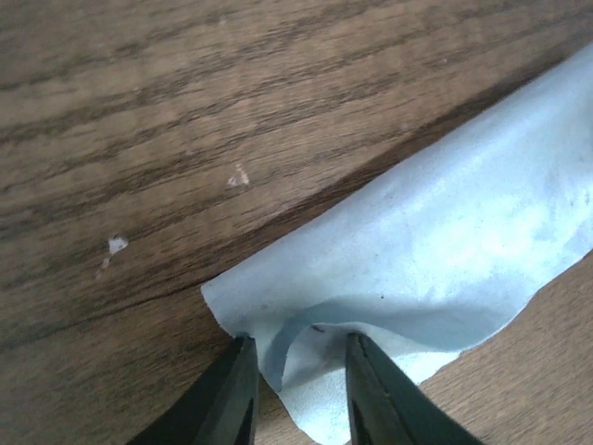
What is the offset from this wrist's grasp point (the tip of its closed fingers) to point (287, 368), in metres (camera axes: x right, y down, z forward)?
(-0.004, 0.005, 0.005)

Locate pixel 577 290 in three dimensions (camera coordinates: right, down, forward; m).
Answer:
(0.099, 0.023, 0.128)

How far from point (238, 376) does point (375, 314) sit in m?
0.049

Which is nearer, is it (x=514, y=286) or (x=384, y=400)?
(x=384, y=400)

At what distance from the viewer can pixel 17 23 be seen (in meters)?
0.077

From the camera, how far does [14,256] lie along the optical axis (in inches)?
3.21

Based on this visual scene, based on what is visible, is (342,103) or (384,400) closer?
(384,400)

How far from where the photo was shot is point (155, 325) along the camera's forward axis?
91 millimetres

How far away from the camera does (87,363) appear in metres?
0.088

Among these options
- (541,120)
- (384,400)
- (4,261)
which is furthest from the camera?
(541,120)

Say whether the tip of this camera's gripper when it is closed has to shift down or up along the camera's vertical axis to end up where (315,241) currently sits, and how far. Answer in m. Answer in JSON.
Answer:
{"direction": "up", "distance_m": 0.031}

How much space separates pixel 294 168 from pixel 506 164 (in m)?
0.063

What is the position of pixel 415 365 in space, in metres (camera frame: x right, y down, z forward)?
(0.035, 0.043, 0.111)

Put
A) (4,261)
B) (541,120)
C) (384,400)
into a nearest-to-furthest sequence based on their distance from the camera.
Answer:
1. (384,400)
2. (4,261)
3. (541,120)

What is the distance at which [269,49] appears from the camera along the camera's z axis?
0.299 feet

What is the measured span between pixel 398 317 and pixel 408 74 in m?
0.070

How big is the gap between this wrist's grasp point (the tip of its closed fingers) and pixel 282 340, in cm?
0.7

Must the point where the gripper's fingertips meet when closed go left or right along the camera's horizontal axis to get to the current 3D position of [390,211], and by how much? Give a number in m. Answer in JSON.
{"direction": "right", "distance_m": 0.023}

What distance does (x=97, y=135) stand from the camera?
3.28 inches

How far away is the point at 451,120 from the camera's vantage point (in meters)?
0.107

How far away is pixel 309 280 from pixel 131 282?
0.146 feet

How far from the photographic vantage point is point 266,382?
10.2cm

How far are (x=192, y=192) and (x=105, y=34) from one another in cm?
4.0

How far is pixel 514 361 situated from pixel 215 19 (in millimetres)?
140

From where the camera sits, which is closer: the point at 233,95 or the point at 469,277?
the point at 233,95

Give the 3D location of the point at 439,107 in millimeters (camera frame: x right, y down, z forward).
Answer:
(41, -35, 106)

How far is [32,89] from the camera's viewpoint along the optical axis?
7.9 centimetres
